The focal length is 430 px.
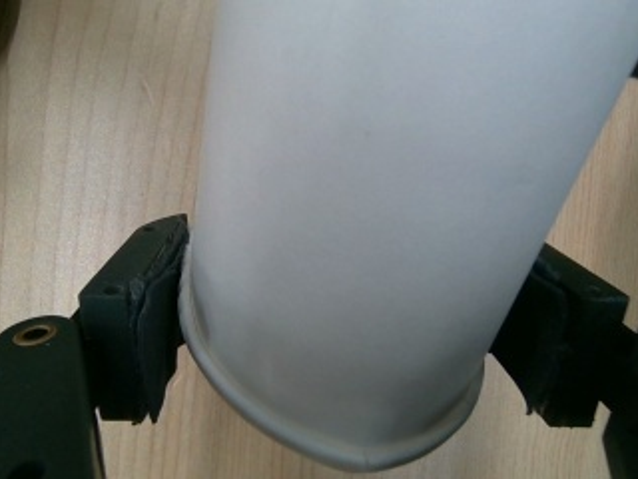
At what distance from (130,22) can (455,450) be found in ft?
0.633

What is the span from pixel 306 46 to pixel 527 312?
52 millimetres

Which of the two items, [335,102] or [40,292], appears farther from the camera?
[40,292]

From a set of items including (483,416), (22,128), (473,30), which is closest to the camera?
(473,30)

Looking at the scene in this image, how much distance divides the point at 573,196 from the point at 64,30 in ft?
0.647

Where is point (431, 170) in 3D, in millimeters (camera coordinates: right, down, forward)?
(11, -7, 44)

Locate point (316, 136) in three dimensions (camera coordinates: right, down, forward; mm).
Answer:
(0, -10, 44)

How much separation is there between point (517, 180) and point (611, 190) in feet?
0.549

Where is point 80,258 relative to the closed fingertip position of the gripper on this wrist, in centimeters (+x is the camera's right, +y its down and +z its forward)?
(-7.9, -0.1, 2.3)

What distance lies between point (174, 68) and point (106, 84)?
0.076ft

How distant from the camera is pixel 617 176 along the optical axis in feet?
0.605

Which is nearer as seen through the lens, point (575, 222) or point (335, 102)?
point (335, 102)

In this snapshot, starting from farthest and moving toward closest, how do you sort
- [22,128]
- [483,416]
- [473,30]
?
1. [483,416]
2. [22,128]
3. [473,30]

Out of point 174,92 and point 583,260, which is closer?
point 174,92

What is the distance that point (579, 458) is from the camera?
17.8cm

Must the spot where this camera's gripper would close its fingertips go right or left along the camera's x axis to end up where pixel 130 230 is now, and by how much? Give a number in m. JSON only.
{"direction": "left", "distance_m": 0.063}

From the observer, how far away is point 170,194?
0.144 m

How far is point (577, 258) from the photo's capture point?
0.179 metres

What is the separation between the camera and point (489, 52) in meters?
0.040

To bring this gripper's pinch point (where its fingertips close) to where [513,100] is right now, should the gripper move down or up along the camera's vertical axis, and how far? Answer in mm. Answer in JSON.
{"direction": "up", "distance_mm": 21}

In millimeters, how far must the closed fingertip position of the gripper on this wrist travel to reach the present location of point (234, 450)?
79

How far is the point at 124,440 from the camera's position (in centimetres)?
13.8

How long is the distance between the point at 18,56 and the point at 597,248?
0.735 ft

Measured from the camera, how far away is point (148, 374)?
6.2cm

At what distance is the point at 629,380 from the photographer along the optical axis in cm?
5.8

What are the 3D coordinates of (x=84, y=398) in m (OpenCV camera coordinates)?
(-0.025, 0.017, 0.044)

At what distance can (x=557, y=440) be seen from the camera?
176 mm
